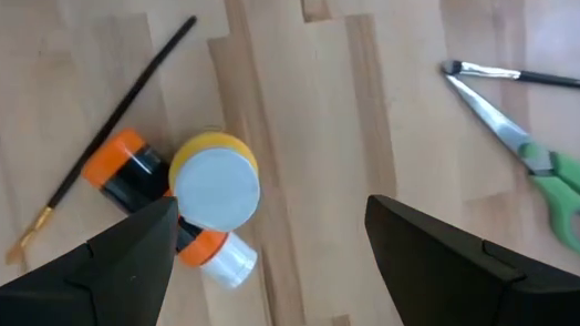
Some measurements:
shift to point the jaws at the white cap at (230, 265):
2.0 centimetres to the left; 6.5 centimetres down
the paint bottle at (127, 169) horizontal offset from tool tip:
6.9 centimetres to the left
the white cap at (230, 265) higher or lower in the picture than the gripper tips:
lower
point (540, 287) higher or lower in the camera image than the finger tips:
lower
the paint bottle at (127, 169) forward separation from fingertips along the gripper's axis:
6.5 centimetres
